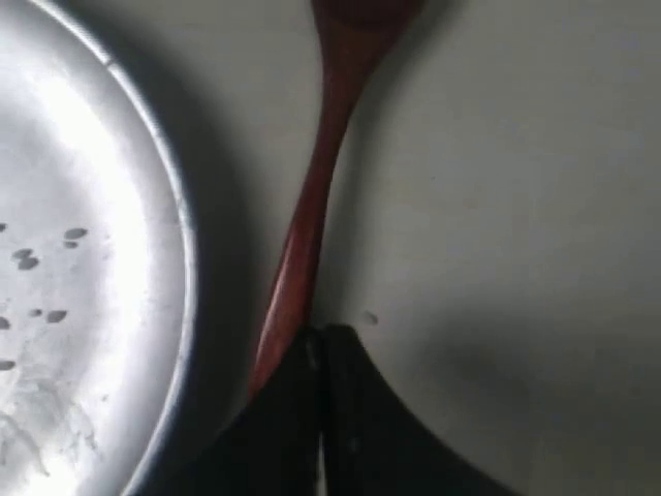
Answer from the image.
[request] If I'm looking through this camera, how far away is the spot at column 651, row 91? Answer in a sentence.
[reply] It's 0.173 m away.
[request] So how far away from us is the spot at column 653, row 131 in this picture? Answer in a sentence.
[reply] It's roughly 0.171 m from the lens.
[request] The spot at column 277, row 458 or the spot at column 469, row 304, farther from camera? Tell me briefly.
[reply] the spot at column 469, row 304
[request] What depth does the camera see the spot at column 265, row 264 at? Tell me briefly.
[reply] 0.158 m or so.
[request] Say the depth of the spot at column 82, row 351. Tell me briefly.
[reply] Roughly 0.149 m from the viewpoint.
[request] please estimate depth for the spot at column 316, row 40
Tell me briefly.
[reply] About 0.167 m from the camera.
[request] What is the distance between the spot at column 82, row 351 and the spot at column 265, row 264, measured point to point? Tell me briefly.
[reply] ~0.058 m
